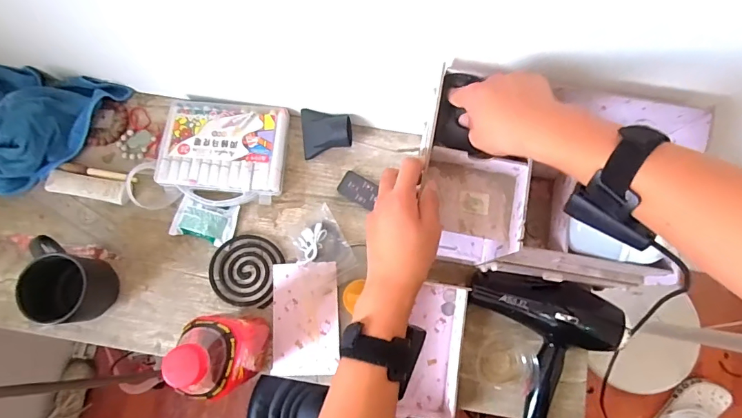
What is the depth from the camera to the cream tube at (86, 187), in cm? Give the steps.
Edges: (45, 181), (126, 195)
True size across the view ≈ 12.8 cm
Size in pixels = √((126 − 45)² + (195 − 181)²) = 82 px
Focal length ≈ 430 px
Distance = focal length × true size ÷ size in pixels = 430 × 12.8 ÷ 82 = 67.1 cm
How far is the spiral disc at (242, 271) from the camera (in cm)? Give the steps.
Edges: (209, 263), (285, 262)
True size across the view ≈ 11.6 cm
Size in pixels = √((285 − 209)² + (263 − 262)²) = 76 px
Distance = focal length × true size ÷ size in pixels = 430 × 11.6 ÷ 76 = 65.6 cm
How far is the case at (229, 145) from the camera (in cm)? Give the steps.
Edges: (161, 139), (284, 156)
True size across the view ≈ 19.4 cm
Size in pixels = √((284 − 161)² + (156 − 139)²) = 124 px
Distance = focal length × true size ÷ size in pixels = 430 × 19.4 ÷ 124 = 67.3 cm
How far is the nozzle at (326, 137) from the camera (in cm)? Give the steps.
Edges: (302, 134), (352, 134)
True size across the view ≈ 7.8 cm
Size in pixels = 352 − 302 = 50 px
Distance = focal length × true size ÷ size in pixels = 430 × 7.8 ÷ 50 = 67.1 cm
